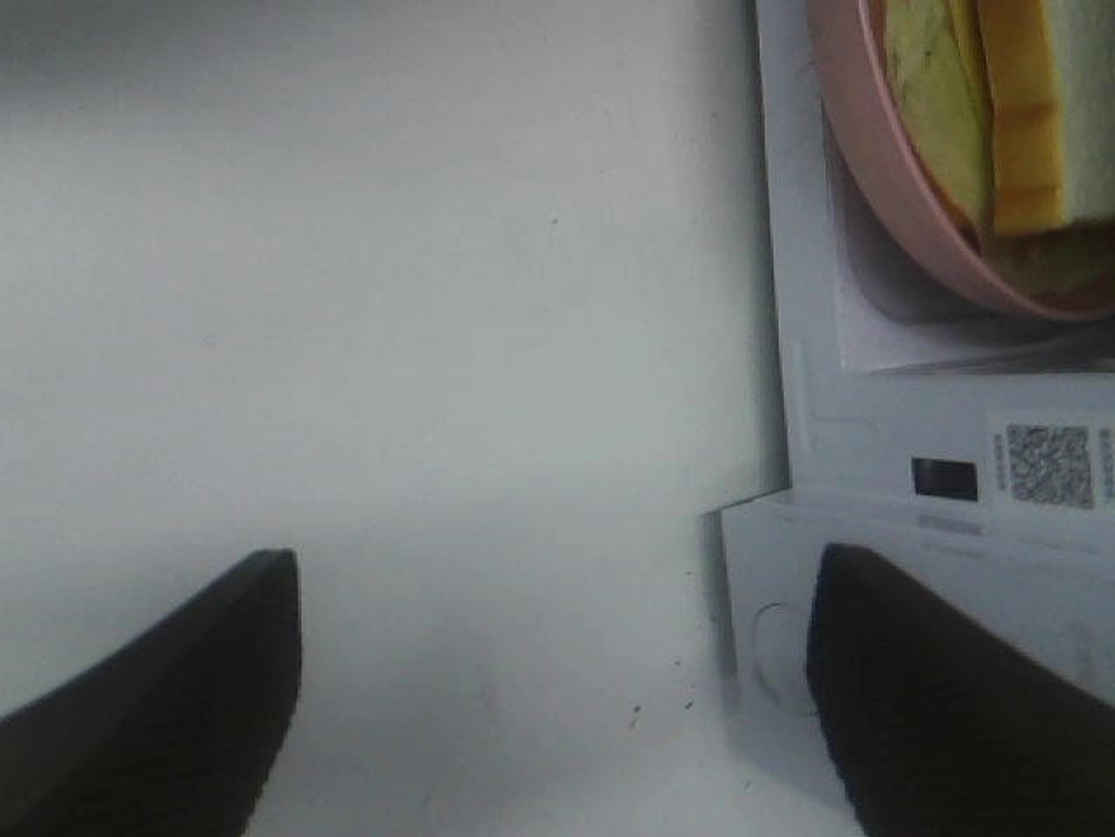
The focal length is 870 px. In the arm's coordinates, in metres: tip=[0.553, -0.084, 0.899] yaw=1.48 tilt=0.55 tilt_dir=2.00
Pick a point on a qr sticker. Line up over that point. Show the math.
Qr sticker: at (1049, 464)
Going straight down, the gripper lands at: (296, 442)
Offset right in the image ≈ 0.146 m
Offset up in the image ≈ 0.004 m
Image right, in the arm's axes = (cos(yaw), sin(yaw)) = (cos(1.48), sin(1.48)) = (0.091, 0.996)
Image up, in the arm's axes = (-sin(yaw), cos(yaw)) = (-0.996, 0.091)
Move = offset right * image right + offset up * image up = 0.146 * (0.091, 0.996) + 0.004 * (-0.996, 0.091) = (0.009, 0.146) m
Target = tip + move = (0.553, -0.084) + (0.009, 0.146) = (0.562, 0.062) m
Length of the move = sqrt(0.009^2 + 0.146^2) = 0.146 m
Lined up already (within 0.02 m)? 0.146 >= 0.02, so no
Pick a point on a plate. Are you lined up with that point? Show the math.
Plate: at (870, 159)
Going straight down, the gripper lands at: (296, 442)
Offset right in the image ≈ 0.154 m
Offset up in the image ≈ 0.084 m
Image right, in the arm's axes = (cos(yaw), sin(yaw)) = (cos(1.48), sin(1.48)) = (0.091, 0.996)
Image up, in the arm's axes = (-sin(yaw), cos(yaw)) = (-0.996, 0.091)
Move = offset right * image right + offset up * image up = 0.154 * (0.091, 0.996) + 0.084 * (-0.996, 0.091) = (-0.070, 0.161) m
Target = tip + move = (0.553, -0.084) + (-0.070, 0.161) = (0.483, 0.077) m
Length of the move = sqrt((-0.070)^2 + 0.161^2) = 0.176 m
Lined up (within 0.02 m)? 0.176 >= 0.02, so no
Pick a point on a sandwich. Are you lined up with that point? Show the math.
Sandwich: at (1013, 107)
Going straight down, the gripper lands at: (296, 442)
Offset right in the image ≈ 0.200 m
Offset up in the image ≈ 0.102 m
Image right, in the arm's axes = (cos(yaw), sin(yaw)) = (cos(1.48), sin(1.48)) = (0.091, 0.996)
Image up, in the arm's axes = (-sin(yaw), cos(yaw)) = (-0.996, 0.091)
Move = offset right * image right + offset up * image up = 0.200 * (0.091, 0.996) + 0.102 * (-0.996, 0.091) = (-0.083, 0.208) m
Target = tip + move = (0.553, -0.084) + (-0.083, 0.208) = (0.470, 0.124) m
Length of the move = sqrt((-0.083)^2 + 0.208^2) = 0.224 m
Lined up (within 0.02 m)? 0.224 >= 0.02, so no
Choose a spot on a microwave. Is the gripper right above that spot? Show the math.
Microwave: at (908, 401)
Going straight down, the gripper lands at: (296, 442)
Offset right in the image ≈ 0.148 m
Offset up in the image ≈ 0.015 m
Image right, in the arm's axes = (cos(yaw), sin(yaw)) = (cos(1.48), sin(1.48)) = (0.091, 0.996)
Image up, in the arm's axes = (-sin(yaw), cos(yaw)) = (-0.996, 0.091)
Move = offset right * image right + offset up * image up = 0.148 * (0.091, 0.996) + 0.015 * (-0.996, 0.091) = (-0.001, 0.149) m
Target = tip + move = (0.553, -0.084) + (-0.001, 0.149) = (0.552, 0.065) m
Length of the move = sqrt((-0.001)^2 + 0.149^2) = 0.149 m
Lined up (within 0.02 m)? 0.149 >= 0.02, so no
